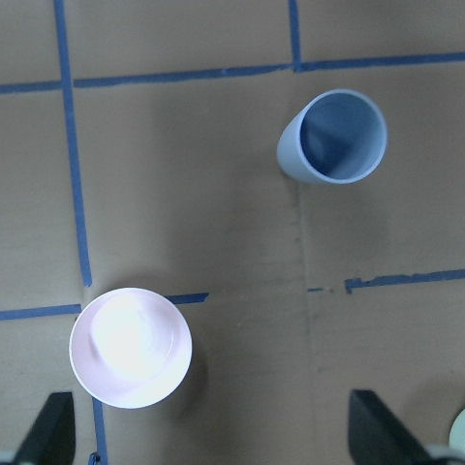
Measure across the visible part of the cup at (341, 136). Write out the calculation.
Actual span ≈ 9.4 cm
Edge pixels: (281, 136), (387, 136)
Span in the image = 387 - 281 = 106 px
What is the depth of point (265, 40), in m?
0.471
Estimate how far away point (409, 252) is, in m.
0.485
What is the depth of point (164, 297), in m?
0.436
